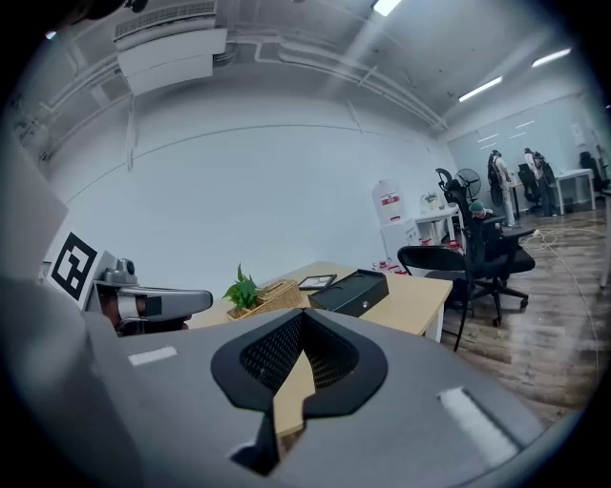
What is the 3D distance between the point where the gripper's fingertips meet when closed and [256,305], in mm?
491

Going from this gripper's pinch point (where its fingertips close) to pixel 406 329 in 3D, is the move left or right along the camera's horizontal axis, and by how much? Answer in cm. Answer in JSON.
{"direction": "right", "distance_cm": 25.1}

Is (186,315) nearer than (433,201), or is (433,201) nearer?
(186,315)

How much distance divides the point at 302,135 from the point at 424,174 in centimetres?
248.2

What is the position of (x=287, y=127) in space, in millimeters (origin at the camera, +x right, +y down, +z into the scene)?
(-183, -1140, 1234)

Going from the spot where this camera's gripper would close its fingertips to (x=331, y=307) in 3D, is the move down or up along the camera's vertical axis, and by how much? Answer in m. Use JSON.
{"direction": "down", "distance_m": 0.137}

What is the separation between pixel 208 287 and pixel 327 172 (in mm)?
1476

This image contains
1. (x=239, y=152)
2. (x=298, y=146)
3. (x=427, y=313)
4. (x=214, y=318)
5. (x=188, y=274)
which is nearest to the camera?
(x=427, y=313)

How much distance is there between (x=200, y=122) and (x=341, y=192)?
152.6cm

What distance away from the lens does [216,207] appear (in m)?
0.982

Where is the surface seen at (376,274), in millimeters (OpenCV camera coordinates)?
(250, 125, 472)

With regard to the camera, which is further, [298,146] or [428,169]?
[428,169]

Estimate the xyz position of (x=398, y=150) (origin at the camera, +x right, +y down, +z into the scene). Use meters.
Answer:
(1.530, -1.485, 1.913)

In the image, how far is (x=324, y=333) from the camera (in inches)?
3.29

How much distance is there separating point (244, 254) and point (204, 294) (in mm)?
964

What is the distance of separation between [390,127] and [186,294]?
3182mm

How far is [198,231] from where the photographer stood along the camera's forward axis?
3.034ft

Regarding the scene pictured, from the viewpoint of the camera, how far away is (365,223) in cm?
149.6

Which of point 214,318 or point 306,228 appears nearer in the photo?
point 214,318

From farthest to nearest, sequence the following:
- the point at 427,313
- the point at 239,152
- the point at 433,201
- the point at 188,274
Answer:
the point at 433,201, the point at 239,152, the point at 188,274, the point at 427,313

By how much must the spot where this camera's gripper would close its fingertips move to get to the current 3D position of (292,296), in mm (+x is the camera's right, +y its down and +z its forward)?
(-50, 190, 477)

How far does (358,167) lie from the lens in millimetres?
1529

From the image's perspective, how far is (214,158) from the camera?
3.202ft

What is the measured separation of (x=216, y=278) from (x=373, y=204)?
1732 mm

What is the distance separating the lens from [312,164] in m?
1.308

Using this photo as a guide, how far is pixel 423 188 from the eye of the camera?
2079 millimetres

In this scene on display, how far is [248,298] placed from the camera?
1.591ft
